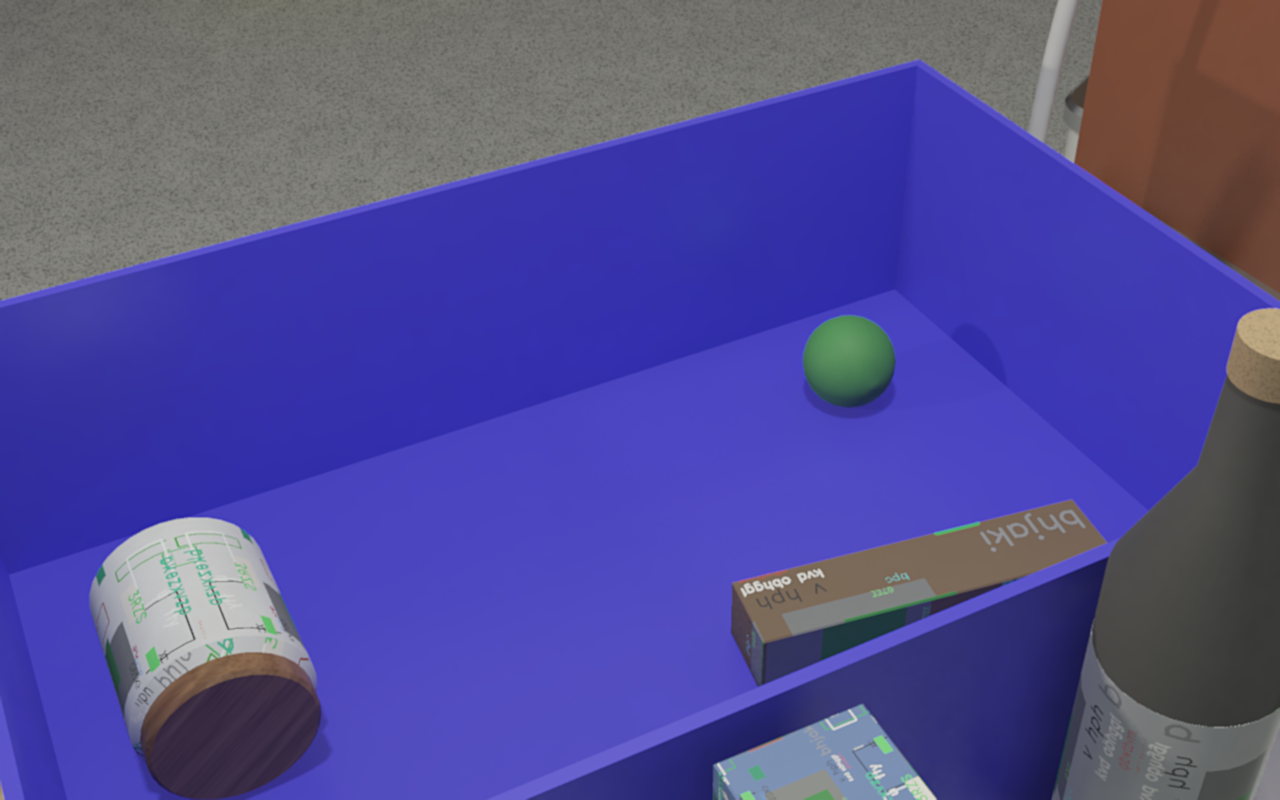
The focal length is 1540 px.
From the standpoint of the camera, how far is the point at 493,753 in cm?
75.0

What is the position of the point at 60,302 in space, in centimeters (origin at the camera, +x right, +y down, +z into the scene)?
(-29.2, -4.9, 77.8)

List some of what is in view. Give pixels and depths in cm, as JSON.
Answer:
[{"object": "box", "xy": [894, 586], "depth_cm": 78.0}, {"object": "jar", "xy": [204, 659], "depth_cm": 69.0}]

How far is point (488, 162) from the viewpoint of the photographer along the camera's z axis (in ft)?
8.13

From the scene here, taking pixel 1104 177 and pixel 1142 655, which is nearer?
pixel 1142 655

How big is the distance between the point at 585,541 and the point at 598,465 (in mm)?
66

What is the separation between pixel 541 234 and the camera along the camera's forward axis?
892 mm

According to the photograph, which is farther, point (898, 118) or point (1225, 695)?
point (898, 118)

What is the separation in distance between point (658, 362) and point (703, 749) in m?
0.46

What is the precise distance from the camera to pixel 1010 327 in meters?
0.94

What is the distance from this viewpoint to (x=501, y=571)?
848 mm

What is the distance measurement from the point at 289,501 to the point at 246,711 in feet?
0.71

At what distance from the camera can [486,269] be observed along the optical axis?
34.96 inches

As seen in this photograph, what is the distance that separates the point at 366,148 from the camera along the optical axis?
2.52m

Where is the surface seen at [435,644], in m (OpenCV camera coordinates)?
(-0.107, 0.128, 0.807)

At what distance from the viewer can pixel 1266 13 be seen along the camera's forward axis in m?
0.98

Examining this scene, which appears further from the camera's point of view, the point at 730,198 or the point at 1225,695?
the point at 730,198

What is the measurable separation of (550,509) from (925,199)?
1.048 ft
